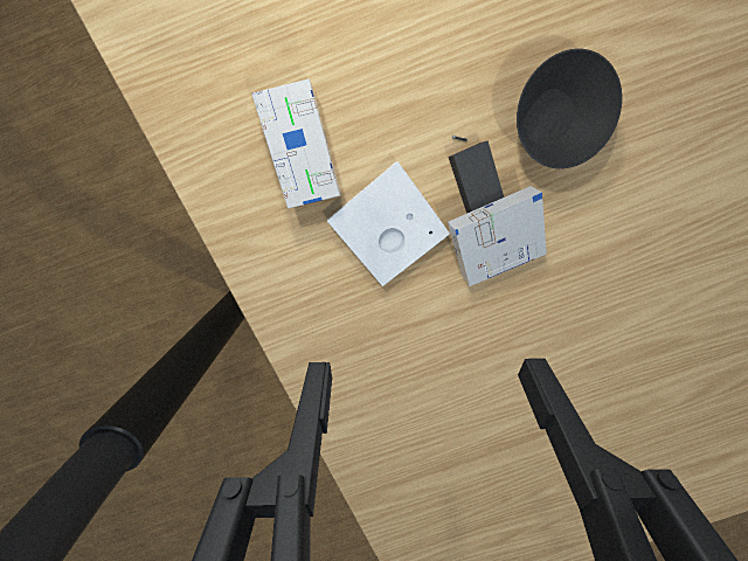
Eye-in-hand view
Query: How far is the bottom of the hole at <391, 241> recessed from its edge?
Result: Approximately 0.9 cm.
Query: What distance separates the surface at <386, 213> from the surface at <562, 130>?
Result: Approximately 24.3 cm.
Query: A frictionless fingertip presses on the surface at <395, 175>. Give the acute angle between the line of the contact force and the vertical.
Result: Approximately 1 degree.
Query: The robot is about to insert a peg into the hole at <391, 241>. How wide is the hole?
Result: Approximately 3.5 cm.
